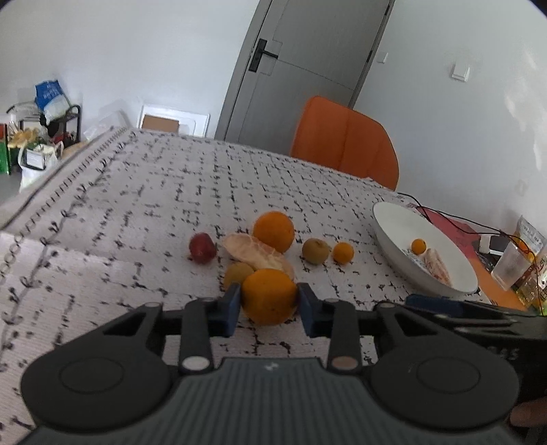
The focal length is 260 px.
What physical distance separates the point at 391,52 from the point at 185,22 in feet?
4.429

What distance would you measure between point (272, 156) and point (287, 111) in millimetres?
1307

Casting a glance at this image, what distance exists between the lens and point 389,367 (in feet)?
0.178

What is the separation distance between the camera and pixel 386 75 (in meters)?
1.333

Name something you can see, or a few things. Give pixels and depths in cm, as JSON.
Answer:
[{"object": "small orange fruit", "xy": [343, 252], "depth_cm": 27.1}, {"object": "white bowl", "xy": [393, 223], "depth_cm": 38.4}, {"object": "grey door", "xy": [308, 68], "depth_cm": 146.8}, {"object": "greenish-brown fruit", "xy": [315, 251], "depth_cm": 25.1}, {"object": "small red fruit", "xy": [202, 247], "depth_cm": 20.3}, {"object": "yellowish-brown fruit", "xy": [237, 274], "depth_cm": 18.7}]

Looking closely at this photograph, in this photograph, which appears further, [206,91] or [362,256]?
[206,91]

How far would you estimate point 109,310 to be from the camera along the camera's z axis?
0.139m

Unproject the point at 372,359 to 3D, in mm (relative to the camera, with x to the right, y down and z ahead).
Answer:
(82, 106, 175)

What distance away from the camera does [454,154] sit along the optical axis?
2.927 feet

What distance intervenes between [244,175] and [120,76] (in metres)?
1.552

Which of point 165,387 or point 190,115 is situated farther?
point 190,115

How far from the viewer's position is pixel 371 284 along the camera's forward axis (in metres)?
0.261

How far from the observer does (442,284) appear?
242 mm

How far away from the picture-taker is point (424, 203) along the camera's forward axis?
106.2cm

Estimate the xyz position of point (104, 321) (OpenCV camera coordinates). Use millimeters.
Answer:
(-108, 60, 131)

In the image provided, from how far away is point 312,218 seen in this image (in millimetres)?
327

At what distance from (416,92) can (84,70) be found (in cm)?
208.3

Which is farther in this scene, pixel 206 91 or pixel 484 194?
pixel 206 91
